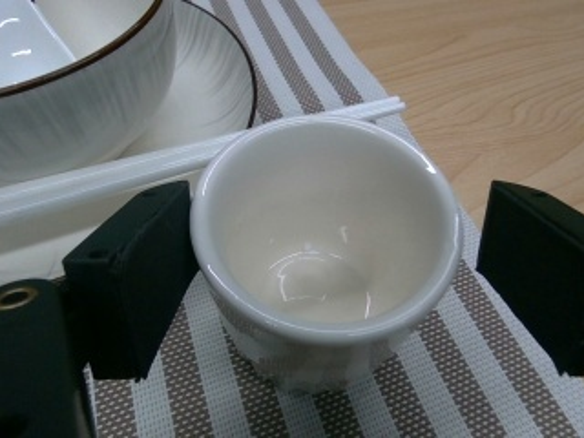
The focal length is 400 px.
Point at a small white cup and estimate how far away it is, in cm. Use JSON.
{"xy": [325, 241], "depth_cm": 14.0}
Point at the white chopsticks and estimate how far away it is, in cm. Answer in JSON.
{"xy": [110, 179], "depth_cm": 13.3}
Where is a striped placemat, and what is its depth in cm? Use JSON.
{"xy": [438, 384], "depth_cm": 13.9}
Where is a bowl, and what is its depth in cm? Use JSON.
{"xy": [46, 101], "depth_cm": 10.7}
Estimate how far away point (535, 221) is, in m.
0.09
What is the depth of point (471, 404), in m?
0.14
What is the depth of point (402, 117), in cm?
21.5
